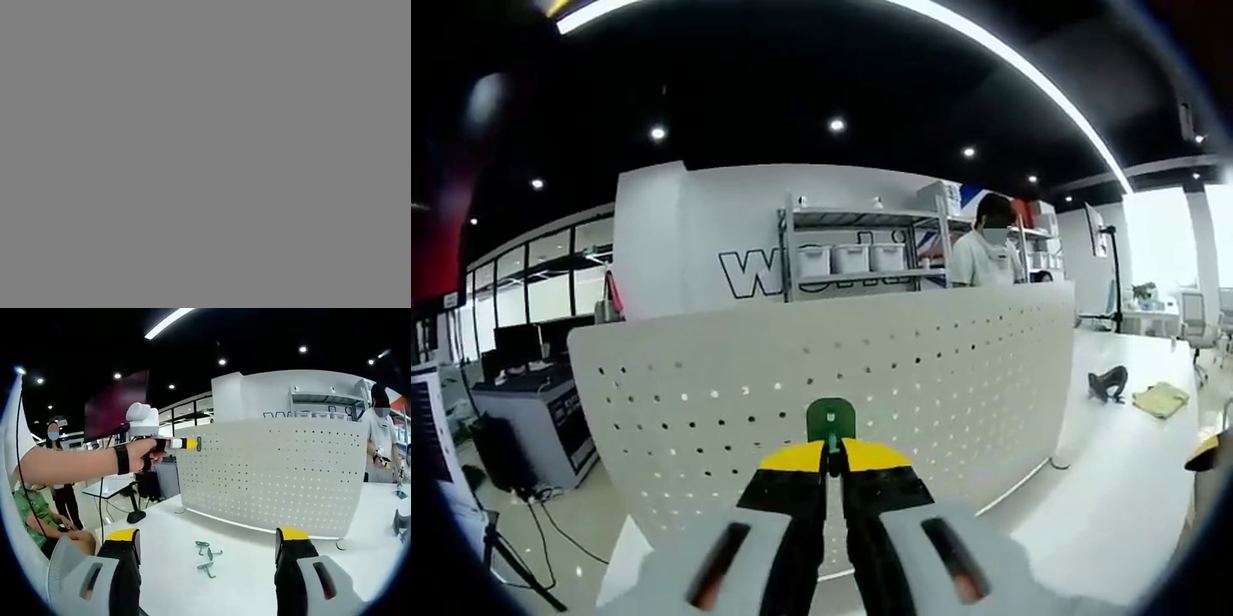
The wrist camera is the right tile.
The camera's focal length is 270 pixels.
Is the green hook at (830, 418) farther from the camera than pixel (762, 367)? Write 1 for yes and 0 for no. 0
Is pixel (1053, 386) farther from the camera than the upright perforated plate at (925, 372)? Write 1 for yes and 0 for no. 1
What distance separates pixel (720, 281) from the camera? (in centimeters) About 245.1 cm
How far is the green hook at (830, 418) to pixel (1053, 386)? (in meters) About 0.445 m
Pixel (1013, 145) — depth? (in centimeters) About 252.2 cm
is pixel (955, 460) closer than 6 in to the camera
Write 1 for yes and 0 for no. 0
